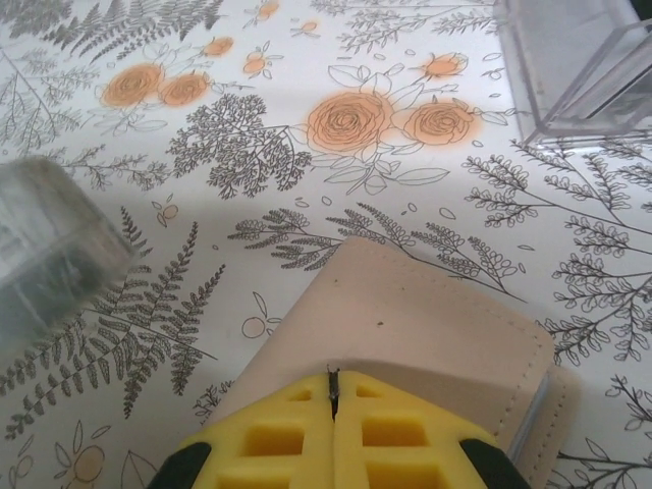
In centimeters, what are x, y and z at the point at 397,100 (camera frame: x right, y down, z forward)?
(3.0, -6.2, 17.1)

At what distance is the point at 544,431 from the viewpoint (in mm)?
100

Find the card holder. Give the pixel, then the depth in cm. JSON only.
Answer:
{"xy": [428, 316], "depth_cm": 9.5}

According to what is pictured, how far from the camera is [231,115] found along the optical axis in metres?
0.189

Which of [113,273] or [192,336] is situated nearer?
[192,336]

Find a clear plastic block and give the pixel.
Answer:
(576, 66)

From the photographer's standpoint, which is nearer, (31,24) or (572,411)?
(572,411)

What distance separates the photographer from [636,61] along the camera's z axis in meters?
0.125

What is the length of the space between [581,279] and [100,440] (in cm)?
15.5

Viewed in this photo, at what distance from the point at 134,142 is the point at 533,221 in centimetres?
18.0

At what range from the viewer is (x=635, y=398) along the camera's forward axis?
3.94 inches

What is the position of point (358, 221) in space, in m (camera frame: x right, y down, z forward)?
(0.010, -0.008, 0.144)

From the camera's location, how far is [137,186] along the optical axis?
0.177 m

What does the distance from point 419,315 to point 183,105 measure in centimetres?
16.7

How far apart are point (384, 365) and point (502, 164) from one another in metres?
0.092

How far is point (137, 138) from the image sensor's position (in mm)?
195

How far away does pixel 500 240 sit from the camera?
12.9 cm

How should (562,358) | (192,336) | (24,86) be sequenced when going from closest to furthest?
1. (562,358)
2. (192,336)
3. (24,86)

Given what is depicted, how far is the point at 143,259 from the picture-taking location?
0.156 meters
